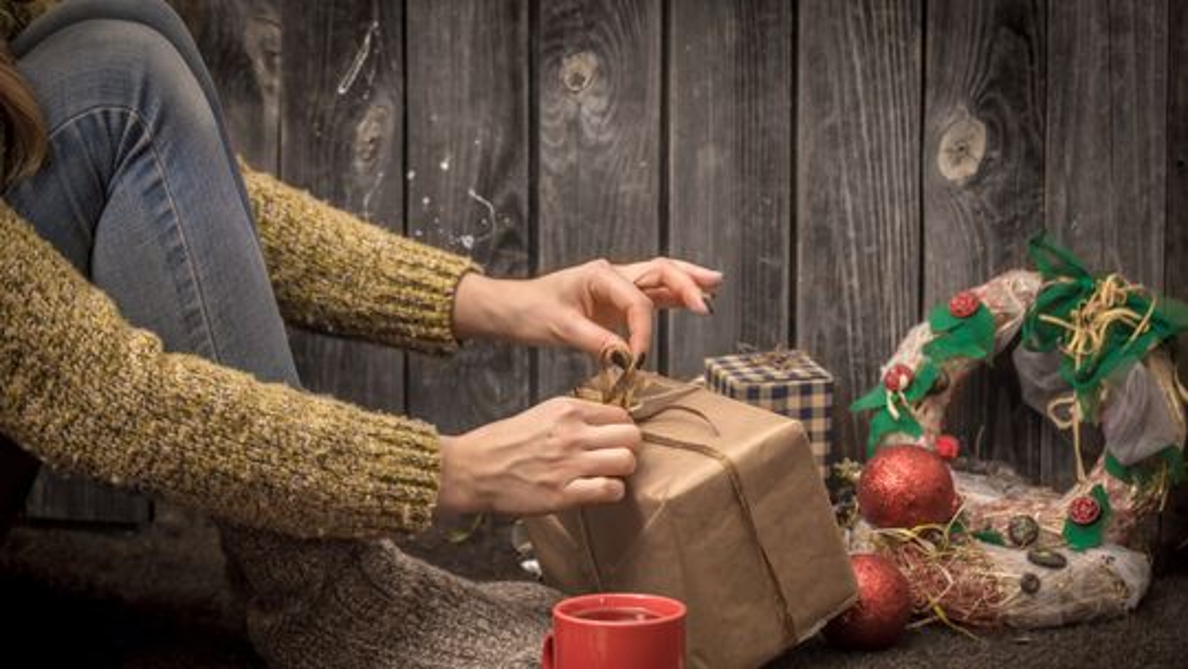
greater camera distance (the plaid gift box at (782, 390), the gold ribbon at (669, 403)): The plaid gift box
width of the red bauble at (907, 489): 0.07 m
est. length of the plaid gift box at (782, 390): 0.11 m
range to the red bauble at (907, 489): 1.64 m
